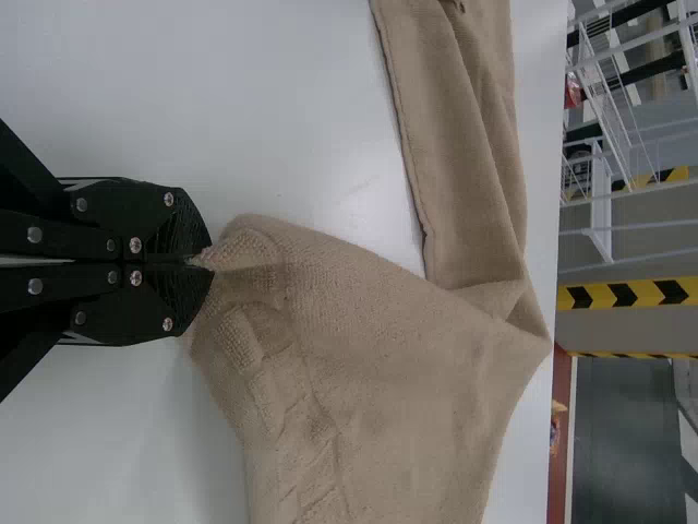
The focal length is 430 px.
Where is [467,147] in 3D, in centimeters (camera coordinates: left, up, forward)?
(-9.7, 9.5, 36.6)

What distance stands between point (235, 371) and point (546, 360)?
0.40m

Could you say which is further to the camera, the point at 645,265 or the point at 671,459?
the point at 671,459

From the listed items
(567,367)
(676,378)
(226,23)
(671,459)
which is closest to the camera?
(226,23)

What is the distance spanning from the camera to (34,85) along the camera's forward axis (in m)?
0.17

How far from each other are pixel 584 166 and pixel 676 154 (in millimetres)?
435

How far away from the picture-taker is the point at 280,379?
0.723 ft

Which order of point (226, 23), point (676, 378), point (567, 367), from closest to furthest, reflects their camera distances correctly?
point (226, 23) → point (567, 367) → point (676, 378)

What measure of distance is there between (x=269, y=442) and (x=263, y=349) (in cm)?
4.7

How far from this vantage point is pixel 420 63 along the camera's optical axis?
364 mm

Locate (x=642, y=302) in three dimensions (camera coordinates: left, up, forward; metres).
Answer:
(-1.323, -0.200, 1.949)

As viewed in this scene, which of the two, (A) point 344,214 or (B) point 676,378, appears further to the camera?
(B) point 676,378

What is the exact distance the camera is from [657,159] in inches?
83.81

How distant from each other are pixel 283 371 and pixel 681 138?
2520mm

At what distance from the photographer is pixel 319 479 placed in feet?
0.77

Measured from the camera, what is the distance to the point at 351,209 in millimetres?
290

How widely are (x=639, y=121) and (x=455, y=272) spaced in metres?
2.62

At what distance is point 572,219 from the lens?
2.29 metres

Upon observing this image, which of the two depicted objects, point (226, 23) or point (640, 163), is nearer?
point (226, 23)

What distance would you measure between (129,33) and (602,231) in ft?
7.17

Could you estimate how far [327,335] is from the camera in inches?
9.13

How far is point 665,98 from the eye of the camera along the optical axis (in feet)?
7.63

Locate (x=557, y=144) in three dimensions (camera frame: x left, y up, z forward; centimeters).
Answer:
(-29.4, 16.6, 61.7)
